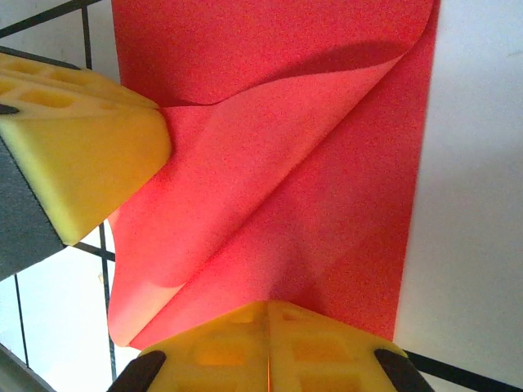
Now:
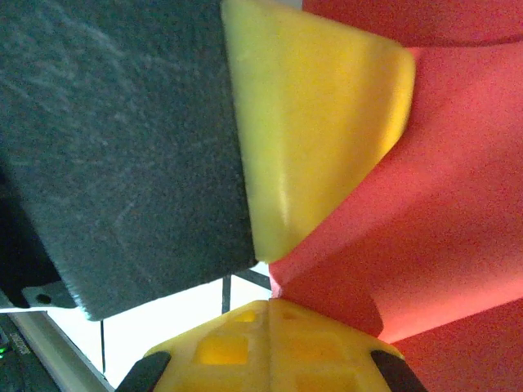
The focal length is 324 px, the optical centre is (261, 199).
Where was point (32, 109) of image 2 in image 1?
out of view
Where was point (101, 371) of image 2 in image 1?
[24, 361]
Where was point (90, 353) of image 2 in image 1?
[13, 347]
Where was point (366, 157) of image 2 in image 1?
[136, 175]
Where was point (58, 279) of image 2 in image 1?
out of view
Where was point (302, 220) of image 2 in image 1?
[84, 215]
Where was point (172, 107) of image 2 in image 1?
out of view
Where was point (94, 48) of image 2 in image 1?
out of view
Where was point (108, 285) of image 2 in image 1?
out of view
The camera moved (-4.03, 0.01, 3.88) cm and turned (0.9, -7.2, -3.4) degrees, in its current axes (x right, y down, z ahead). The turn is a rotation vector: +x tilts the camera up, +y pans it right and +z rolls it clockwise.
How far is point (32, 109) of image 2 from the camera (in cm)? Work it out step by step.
Same point in image 1: out of view, so can't triangulate
Depth by eye ≈ 3.6 cm
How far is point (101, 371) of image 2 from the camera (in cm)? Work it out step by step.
Same point in image 1: (24, 361)
Lens distortion: small
Without the rotation = (24, 361) rotated by (-0.9, 7.2, 3.4) degrees = (72, 342)
Disparity in x = 72 - 101 = -29 px
Pixels from centre = 72 - 261 = -189 px
Depth = (focal length * move right - pixels from centre * move ahead) / disparity = (324 * (-4.03) - (-189) * 3.88) / (-29) = (-1305.72 - (-733.32)) / (-29) = -572.4 / (-29) = 19.7 cm
